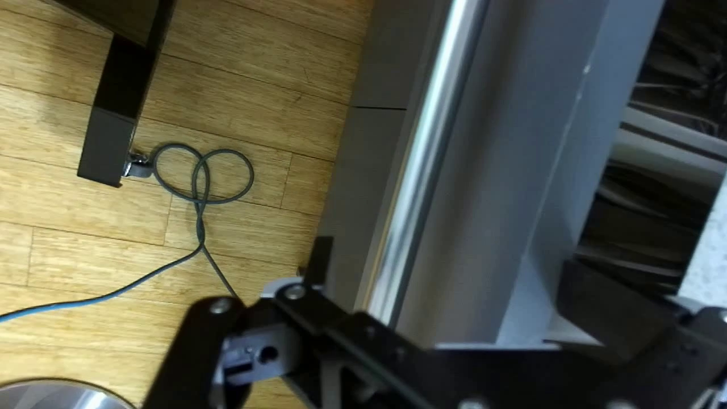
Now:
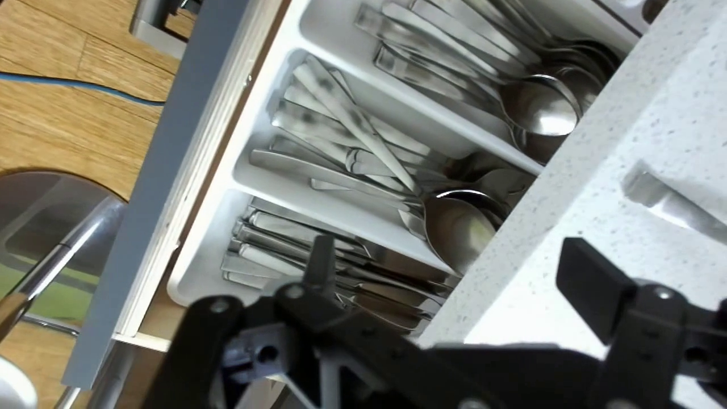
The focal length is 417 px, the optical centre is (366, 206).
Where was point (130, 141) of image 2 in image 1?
[101, 324]
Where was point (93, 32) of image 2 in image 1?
[40, 224]
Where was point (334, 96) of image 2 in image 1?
hidden
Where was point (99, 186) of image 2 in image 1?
[74, 383]
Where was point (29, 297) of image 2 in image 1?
out of view
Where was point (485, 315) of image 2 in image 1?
out of view
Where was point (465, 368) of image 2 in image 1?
on the gripper
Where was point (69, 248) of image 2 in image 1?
out of view
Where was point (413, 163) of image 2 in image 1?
hidden
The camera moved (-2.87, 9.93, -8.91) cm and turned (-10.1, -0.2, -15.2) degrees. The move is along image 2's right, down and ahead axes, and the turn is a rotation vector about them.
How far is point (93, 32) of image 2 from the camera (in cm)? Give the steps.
Same point in image 1: (40, 224)
Lens distortion: small
Without the rotation = (40, 224) rotated by (10.1, 0.2, 15.2) degrees = (50, 63)
Disparity in x = 50 - 93 = -43 px
Pixels from centre = 50 - 366 = -316 px
Depth = (focal length × move right - pixels from centre × move ahead) / disparity = (417 × (-2.87) - (-316) × (-8.91)) / (-43) = (-1196.79 - 2815.56) / (-43) = -4012.35 / (-43) = 93.3 cm
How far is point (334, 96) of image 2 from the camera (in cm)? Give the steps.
Same point in image 1: hidden, so can't triangulate
Estimated depth ≈ 33.2 cm
